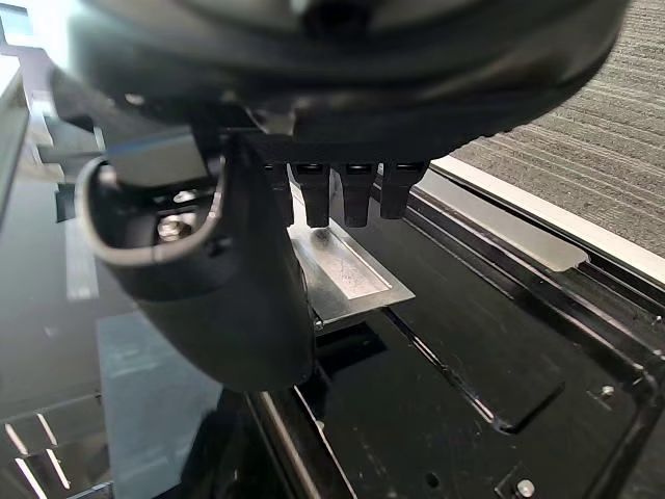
Prompt: Can you tell how far the spot at (53,431) is from the camera? I need it in millimetres. Just the number.
Response: 115

Prompt: How long would a straight line from the spot at (27,320) to the spot at (53,431) be? I need it in millimetres. Just the number.
Response: 68

Prompt: What distance separates the spot at (292,460) from the spot at (422,18)? I need it in millimetres. Just the number.
Response: 126

Prompt: Which sits in front relative to the camera, the spot at (335,146) or the spot at (108,447)?
Response: spot at (335,146)

